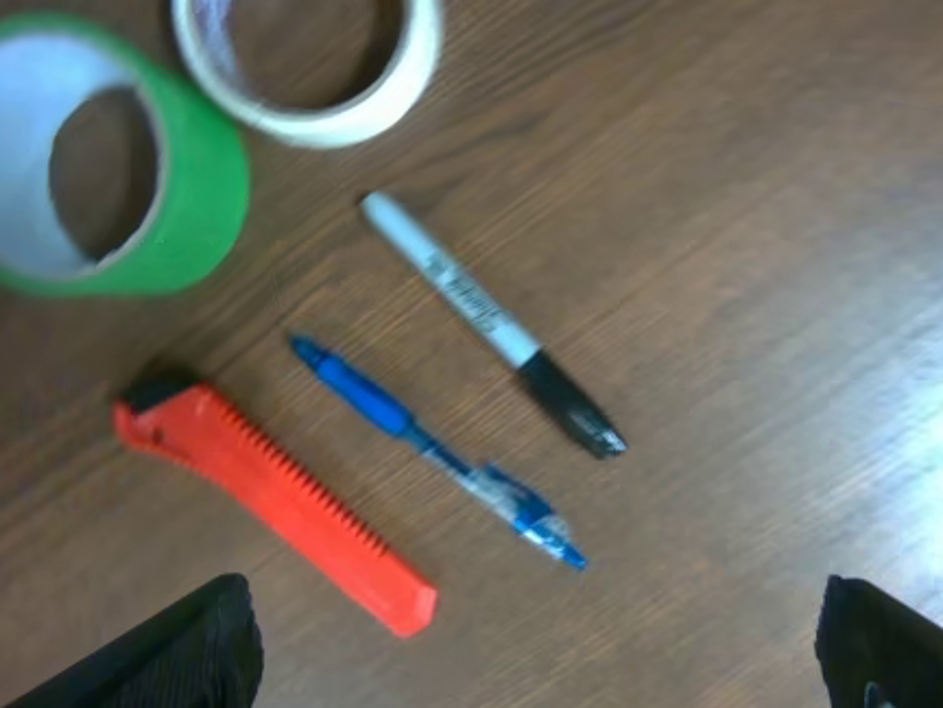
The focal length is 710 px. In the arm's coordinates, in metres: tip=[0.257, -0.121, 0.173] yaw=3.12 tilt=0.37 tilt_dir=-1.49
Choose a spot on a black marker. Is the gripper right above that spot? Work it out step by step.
Black marker: at (557, 394)
Going straight down, the gripper lands at: (563, 416)
Error right in the image ≈ -0.003 m
Error up in the image ≈ 0.008 m
Image right, in the arm's axes = (cos(yaw), sin(yaw)) = (cos(3.12), sin(3.12)) = (-1.000, 0.022)
Image up, in the arm's axes = (-sin(yaw), cos(yaw)) = (-0.022, -1.000)
Move = error right × image right + error up × image up = -0.003 × (-1.000, 0.022) + 0.008 × (-0.022, -1.000) = (0.003, -0.008) m
Target = tip + move = (0.257, -0.121) + (0.003, -0.008) = (0.260, -0.129) m
Distance to move = √(0.003² + (-0.008)²) = 0.009 m
Lined up (within 0.02 m)? 0.009 < 0.02, so yes
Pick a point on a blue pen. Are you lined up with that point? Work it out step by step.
Blue pen: at (490, 484)
Going straight down, the gripper lands at: (563, 416)
Error right in the image ≈ -0.029 m
Error up in the image ≈ -0.029 m
Image right, in the arm's axes = (cos(yaw), sin(yaw)) = (cos(3.12), sin(3.12)) = (-1.000, 0.022)
Image up, in the arm's axes = (-sin(yaw), cos(yaw)) = (-0.022, -1.000)
Move = error right × image right + error up × image up = -0.029 × (-1.000, 0.022) + (-0.029) × (-0.022, -1.000) = (0.030, 0.028) m
Target = tip + move = (0.257, -0.121) + (0.030, 0.028) = (0.287, -0.093) m
Distance to move = √(0.030² + 0.028²) = 0.041 m
Lined up (within 0.02 m)? 0.041 ≥ 0.02, so no
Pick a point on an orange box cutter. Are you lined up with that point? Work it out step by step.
Orange box cutter: at (180, 420)
Going straight down, the gripper lands at: (563, 416)
Error right in the image ≈ -0.147 m
Error up in the image ≈ -0.003 m
Image right, in the arm's axes = (cos(yaw), sin(yaw)) = (cos(3.12), sin(3.12)) = (-1.000, 0.022)
Image up, in the arm's axes = (-sin(yaw), cos(yaw)) = (-0.022, -1.000)
Move = error right × image right + error up × image up = -0.147 × (-1.000, 0.022) + (-0.003) × (-0.022, -1.000) = (0.147, 0.000) m
Target = tip + move = (0.257, -0.121) + (0.147, 0.000) = (0.404, -0.121) m
Distance to move = √(0.147² + 0.000²) = 0.147 m
Lined up (within 0.02 m)? 0.147 ≥ 0.02, so no
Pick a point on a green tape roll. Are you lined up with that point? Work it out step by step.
Green tape roll: at (42, 60)
Going straight down, the gripper lands at: (563, 416)
Error right in the image ≈ -0.181 m
Error up in the image ≈ 0.124 m
Image right, in the arm's axes = (cos(yaw), sin(yaw)) = (cos(3.12), sin(3.12)) = (-1.000, 0.022)
Image up, in the arm's axes = (-sin(yaw), cos(yaw)) = (-0.022, -1.000)
Move = error right × image right + error up × image up = -0.181 × (-1.000, 0.022) + 0.124 × (-0.022, -1.000) = (0.178, -0.128) m
Target = tip + move = (0.257, -0.121) + (0.178, -0.128) = (0.435, -0.249) m
Distance to move = √(0.178² + (-0.128)²) = 0.219 m
Lined up (within 0.02 m)? 0.219 ≥ 0.02, so no
